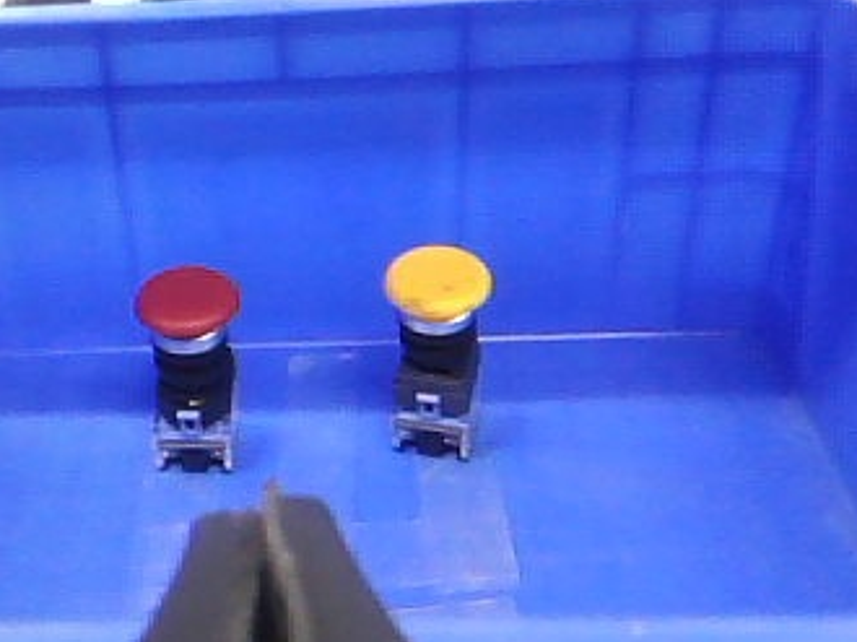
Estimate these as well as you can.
In terms of width, is the red button at (190, 300) smaller than 1.8 cm?
A) No B) Yes
A)

Moving the yellow button at (434, 282) toward the red button at (190, 300): is that a move to the left or to the right in this view?
A) right B) left
B)

Does the yellow button at (434, 282) come in narrower than 2 cm?
A) No B) Yes
A)

